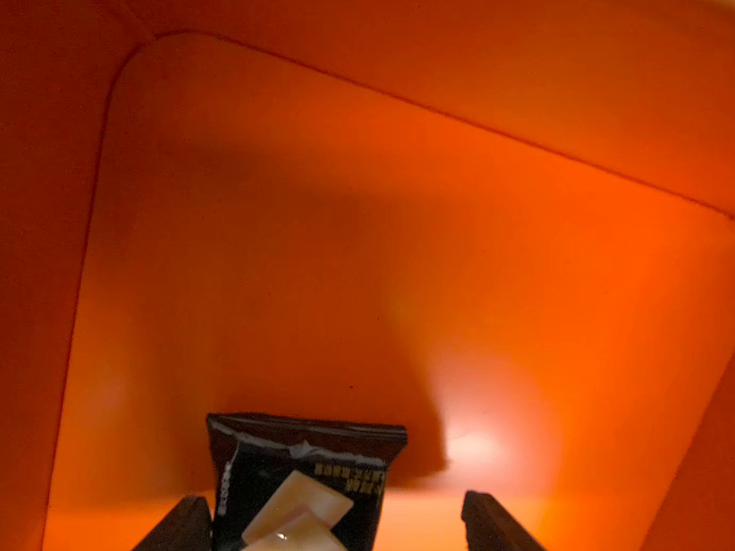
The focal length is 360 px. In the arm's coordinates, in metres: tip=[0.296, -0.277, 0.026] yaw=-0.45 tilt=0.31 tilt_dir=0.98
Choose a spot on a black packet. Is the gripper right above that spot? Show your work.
Black packet: pixel (300, 516)
Going straight down, the gripper lands at: (329, 510)
Error right in the picture ≈ -0.008 m
Error up in the picture ≈ 0.003 m
Picture right, in the arm's axes = (cos(yaw), sin(yaw)) = (cos(-0.45), sin(-0.45)) = (0.900, -0.435)
Picture up, in the arm's axes = (-sin(yaw), cos(yaw)) = (0.435, 0.900)
Move = error right * picture right + error up * picture up = -0.008 * (0.900, -0.435) + 0.003 * (0.435, 0.900) = (-0.006, 0.006) m
Target = tip + move = (0.296, -0.277) + (-0.006, 0.006) = (0.290, -0.271) m
Length of the move = sqrt((-0.006)^2 + 0.006^2) = 0.008 m
Lined up (within 0.02 m)? 0.008 < 0.02, so yes
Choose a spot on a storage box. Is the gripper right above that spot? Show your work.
Storage box: pixel (310, 235)
Going straight down, the gripper lands at: (329, 510)
Error right in the picture ≈ -0.004 m
Error up in the picture ≈ 0.068 m
Picture right, in the arm's axes = (cos(yaw), sin(yaw)) = (cos(-0.45), sin(-0.45)) = (0.900, -0.435)
Picture up, in the arm's axes = (-sin(yaw), cos(yaw)) = (0.435, 0.900)
Move = error right * picture right + error up * picture up = -0.004 * (0.900, -0.435) + 0.068 * (0.435, 0.900) = (0.026, 0.063) m
Target = tip + move = (0.296, -0.277) + (0.026, 0.063) = (0.322, -0.214) m
Length of the move = sqrt(0.026^2 + 0.063^2) = 0.068 m
Lined up (within 0.02 m)? 0.068 >= 0.02, so no
